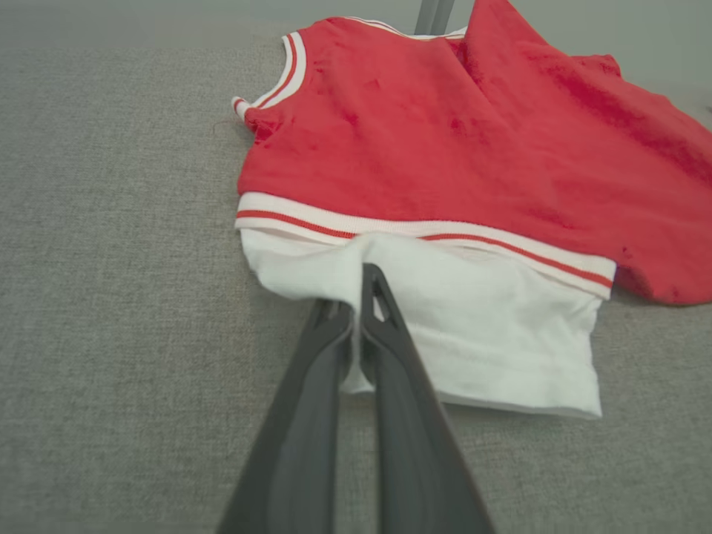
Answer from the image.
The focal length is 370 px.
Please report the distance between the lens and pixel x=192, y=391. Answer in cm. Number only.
12.1
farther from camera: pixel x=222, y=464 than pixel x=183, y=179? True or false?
false
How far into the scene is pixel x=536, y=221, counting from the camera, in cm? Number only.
17.6
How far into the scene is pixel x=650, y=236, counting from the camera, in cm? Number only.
19.6
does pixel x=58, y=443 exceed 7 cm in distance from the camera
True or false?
true
